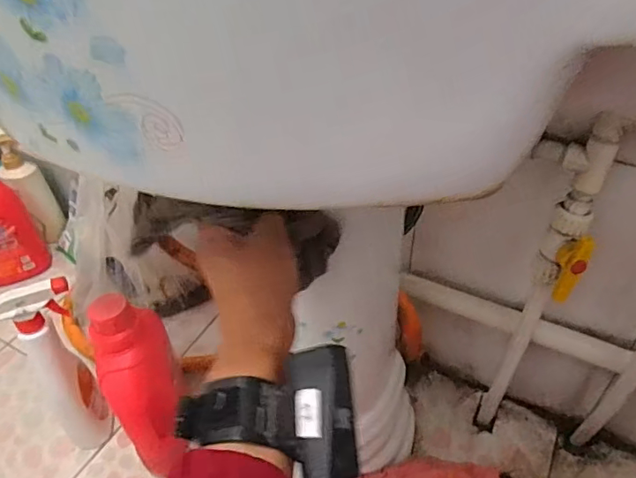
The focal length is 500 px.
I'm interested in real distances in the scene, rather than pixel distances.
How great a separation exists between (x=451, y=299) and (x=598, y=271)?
18.5 centimetres

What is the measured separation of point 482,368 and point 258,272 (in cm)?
59.3

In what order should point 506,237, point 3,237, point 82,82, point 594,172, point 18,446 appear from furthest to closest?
point 3,237 > point 18,446 > point 506,237 > point 594,172 > point 82,82

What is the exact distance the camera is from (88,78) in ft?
0.571

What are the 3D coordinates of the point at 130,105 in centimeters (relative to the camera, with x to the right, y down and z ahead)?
(-6.5, -4.7, 17.8)

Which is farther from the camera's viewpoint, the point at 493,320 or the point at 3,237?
the point at 3,237

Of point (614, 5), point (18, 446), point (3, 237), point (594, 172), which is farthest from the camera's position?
point (3, 237)

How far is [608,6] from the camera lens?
147 mm

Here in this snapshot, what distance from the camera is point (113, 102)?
179 mm

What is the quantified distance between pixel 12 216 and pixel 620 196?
101.1 cm

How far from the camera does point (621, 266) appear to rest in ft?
1.944

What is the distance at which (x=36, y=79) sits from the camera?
185mm

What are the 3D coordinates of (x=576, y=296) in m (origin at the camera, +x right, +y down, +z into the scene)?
(0.339, 0.075, 0.649)

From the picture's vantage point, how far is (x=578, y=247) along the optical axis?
0.504m

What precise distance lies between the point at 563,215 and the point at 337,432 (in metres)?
0.370

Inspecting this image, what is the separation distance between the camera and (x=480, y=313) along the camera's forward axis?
2.179 ft

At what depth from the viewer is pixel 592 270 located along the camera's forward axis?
0.622 meters

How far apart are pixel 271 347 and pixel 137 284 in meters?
0.632

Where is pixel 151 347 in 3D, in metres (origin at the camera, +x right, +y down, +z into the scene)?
(-0.213, 0.139, 0.653)

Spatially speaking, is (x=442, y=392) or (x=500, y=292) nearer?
(x=500, y=292)

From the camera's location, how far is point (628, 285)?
594 mm

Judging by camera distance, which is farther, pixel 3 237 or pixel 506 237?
pixel 3 237

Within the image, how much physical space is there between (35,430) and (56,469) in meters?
0.077
